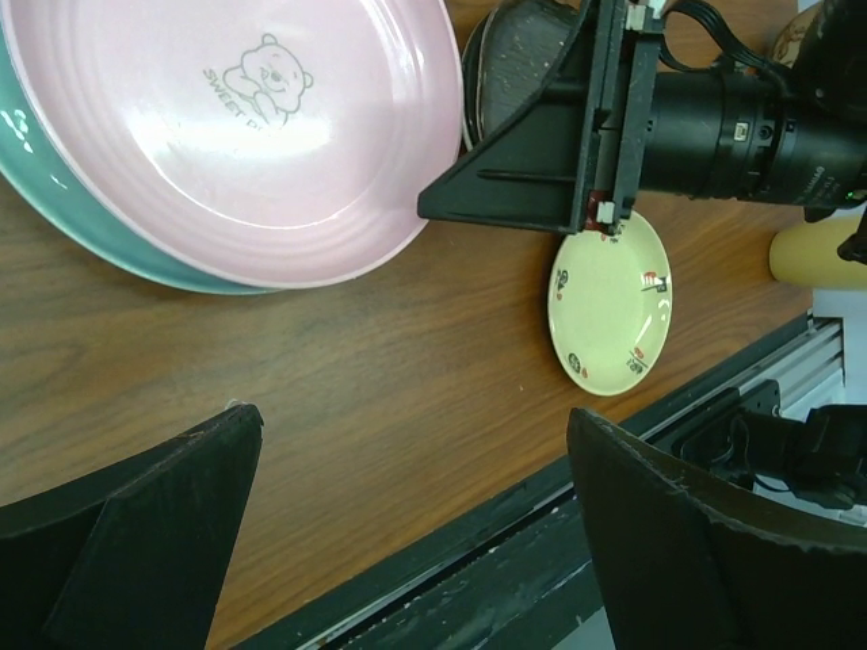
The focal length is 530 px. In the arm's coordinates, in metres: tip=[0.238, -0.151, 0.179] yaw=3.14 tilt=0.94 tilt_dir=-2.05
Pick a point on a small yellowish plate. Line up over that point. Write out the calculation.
Small yellowish plate: at (610, 291)
Where the gripper would land: (260, 363)
Offset right in the image ≈ 0.286 m
Offset up in the image ≈ 0.044 m
Image right, in the arm's axes = (cos(yaw), sin(yaw)) = (cos(3.14), sin(3.14)) = (-1.000, 0.002)
Image up, in the arm's axes = (-sin(yaw), cos(yaw)) = (-0.002, -1.000)
Move = offset right × image right + offset up × image up = 0.286 × (-1.000, 0.002) + 0.044 × (-0.002, -1.000) = (-0.286, -0.043) m
New position = tip + move = (0.238, -0.151) + (-0.286, -0.043) = (-0.048, -0.194) m
Distance to move = √((-0.286)² + (-0.043)²) = 0.289 m
Lined up before the move (within 0.02 m)? 0.289 ≥ 0.02, so no
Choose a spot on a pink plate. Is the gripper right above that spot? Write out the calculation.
Pink plate: at (266, 138)
Where the gripper would land: (260, 363)
Offset right in the image ≈ -0.005 m
Offset up in the image ≈ 0.111 m
Image right, in the arm's axes = (cos(yaw), sin(yaw)) = (cos(3.14), sin(3.14)) = (-1.000, 0.002)
Image up, in the arm's axes = (-sin(yaw), cos(yaw)) = (-0.002, -1.000)
Move = offset right × image right + offset up × image up = -0.005 × (-1.000, 0.002) + 0.111 × (-0.002, -1.000) = (0.005, -0.111) m
New position = tip + move = (0.238, -0.151) + (0.005, -0.111) = (0.243, -0.262) m
Distance to move = √(0.005² + (-0.111)²) = 0.111 m
Lined up (within 0.02 m)? 0.111 ≥ 0.02, so no
